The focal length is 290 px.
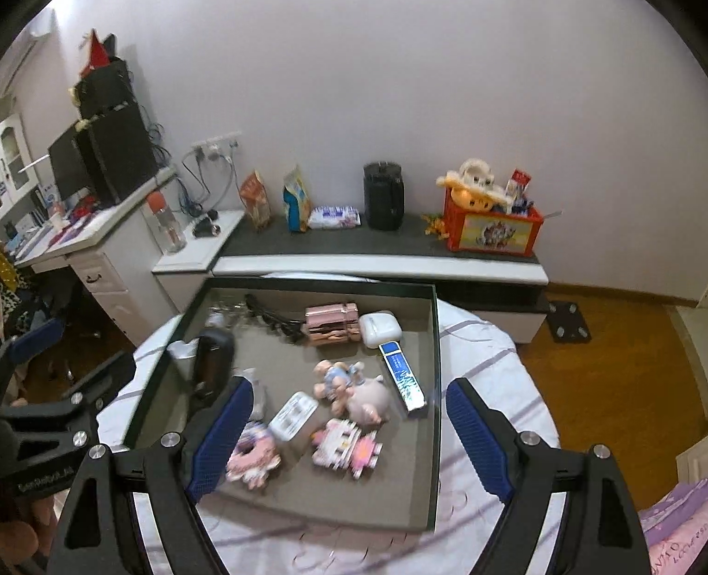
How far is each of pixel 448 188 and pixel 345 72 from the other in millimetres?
524

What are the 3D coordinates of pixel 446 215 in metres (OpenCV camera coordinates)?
(0.335, -0.264, 0.977)

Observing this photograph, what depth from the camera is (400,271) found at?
2.794 feet

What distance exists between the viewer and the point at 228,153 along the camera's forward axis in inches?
38.02

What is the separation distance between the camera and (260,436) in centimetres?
21.0

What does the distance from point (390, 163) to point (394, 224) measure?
222 mm

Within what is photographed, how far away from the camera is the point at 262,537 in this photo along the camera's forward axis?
0.164 metres

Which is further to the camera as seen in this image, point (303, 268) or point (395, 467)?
point (303, 268)

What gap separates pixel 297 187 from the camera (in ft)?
3.254

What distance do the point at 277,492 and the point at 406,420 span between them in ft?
0.445

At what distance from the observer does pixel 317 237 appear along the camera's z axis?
1.001m

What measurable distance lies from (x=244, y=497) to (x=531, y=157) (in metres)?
1.222

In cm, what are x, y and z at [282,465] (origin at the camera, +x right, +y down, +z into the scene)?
(-6.4, 15.8, 21.4)

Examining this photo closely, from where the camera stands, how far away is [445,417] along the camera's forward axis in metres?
0.238

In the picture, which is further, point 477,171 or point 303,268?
point 303,268

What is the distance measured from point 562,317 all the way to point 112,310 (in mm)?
2060

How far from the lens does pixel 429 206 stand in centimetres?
106.7

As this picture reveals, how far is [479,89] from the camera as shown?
725mm

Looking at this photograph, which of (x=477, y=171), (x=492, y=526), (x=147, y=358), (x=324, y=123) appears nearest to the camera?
(x=492, y=526)

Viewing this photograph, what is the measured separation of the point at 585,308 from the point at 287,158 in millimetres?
1626

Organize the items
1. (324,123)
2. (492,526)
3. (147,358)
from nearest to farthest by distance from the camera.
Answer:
(492,526) < (147,358) < (324,123)

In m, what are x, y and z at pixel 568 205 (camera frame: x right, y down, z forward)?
(0.917, -0.368, 0.935)

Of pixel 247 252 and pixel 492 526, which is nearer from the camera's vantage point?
pixel 492 526
